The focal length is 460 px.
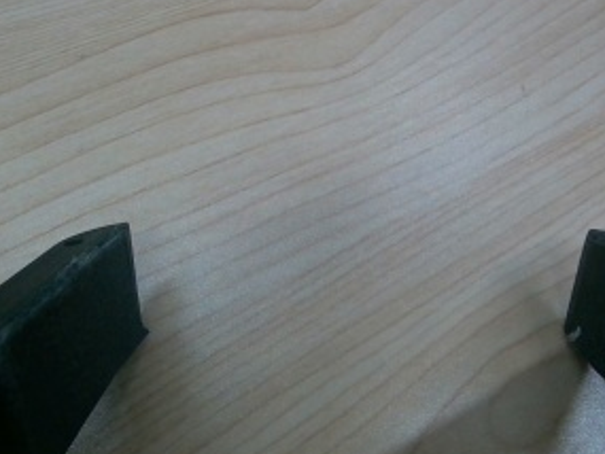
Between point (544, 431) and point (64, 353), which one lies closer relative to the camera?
point (64, 353)

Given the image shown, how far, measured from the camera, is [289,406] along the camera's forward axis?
0.298 ft

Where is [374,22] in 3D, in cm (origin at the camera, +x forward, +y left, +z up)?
(13.7, -2.2, 6.1)

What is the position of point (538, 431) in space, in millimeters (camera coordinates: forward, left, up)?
(88, -46, -40)

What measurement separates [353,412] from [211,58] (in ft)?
0.328

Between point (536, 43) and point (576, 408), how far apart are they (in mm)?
101

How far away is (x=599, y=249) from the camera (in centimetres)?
7.8

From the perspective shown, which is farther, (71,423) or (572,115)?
(572,115)

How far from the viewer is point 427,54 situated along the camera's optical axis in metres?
0.131

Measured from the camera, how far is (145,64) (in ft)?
0.425

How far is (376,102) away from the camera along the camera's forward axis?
0.124 meters

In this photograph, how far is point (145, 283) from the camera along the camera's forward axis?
0.102m

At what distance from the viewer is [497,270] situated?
0.338 ft

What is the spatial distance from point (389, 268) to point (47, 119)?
96 mm

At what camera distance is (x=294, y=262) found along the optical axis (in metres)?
0.104

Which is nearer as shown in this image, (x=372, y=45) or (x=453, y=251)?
(x=453, y=251)

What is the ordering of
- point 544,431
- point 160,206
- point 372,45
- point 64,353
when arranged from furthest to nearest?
point 372,45 > point 160,206 > point 544,431 > point 64,353

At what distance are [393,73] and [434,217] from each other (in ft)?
0.149

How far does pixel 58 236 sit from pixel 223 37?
72mm

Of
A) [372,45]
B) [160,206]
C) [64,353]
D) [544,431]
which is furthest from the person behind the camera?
[372,45]

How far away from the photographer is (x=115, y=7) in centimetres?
14.0

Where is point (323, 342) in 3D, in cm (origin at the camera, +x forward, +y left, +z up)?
(9.6, -0.4, -2.4)
